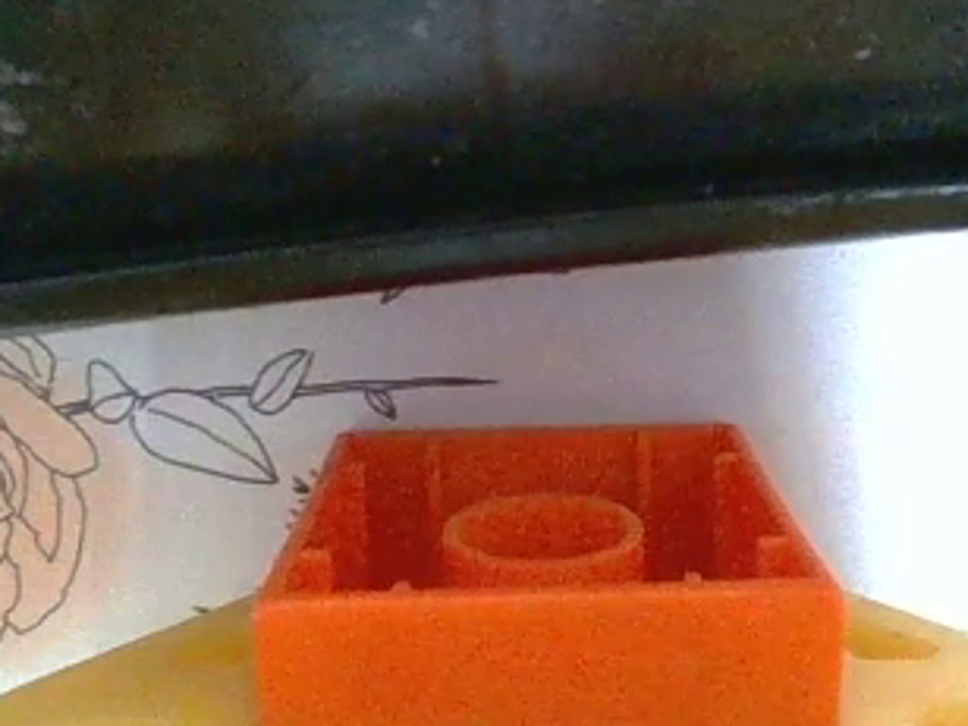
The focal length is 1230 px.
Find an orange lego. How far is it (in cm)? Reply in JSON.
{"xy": [551, 652], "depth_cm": 6.6}
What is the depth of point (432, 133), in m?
0.058
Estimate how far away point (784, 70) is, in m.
0.057
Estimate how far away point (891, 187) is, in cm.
6.2
